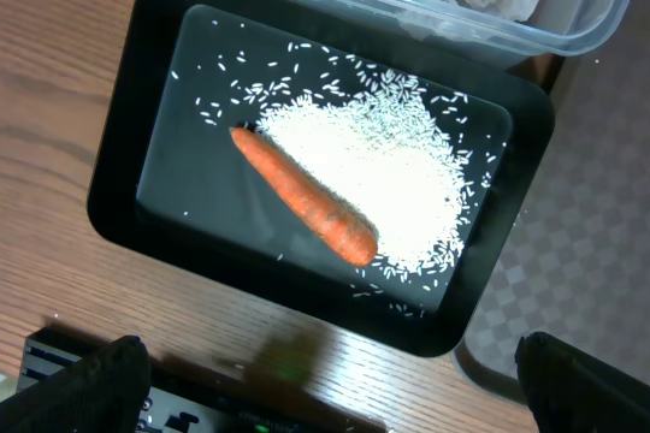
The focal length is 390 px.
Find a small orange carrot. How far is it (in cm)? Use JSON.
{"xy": [305, 209], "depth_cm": 27.1}
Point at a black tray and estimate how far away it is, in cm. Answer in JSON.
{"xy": [136, 158], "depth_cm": 29.1}
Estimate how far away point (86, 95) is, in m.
0.296
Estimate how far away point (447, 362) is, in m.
0.299
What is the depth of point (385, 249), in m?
0.290
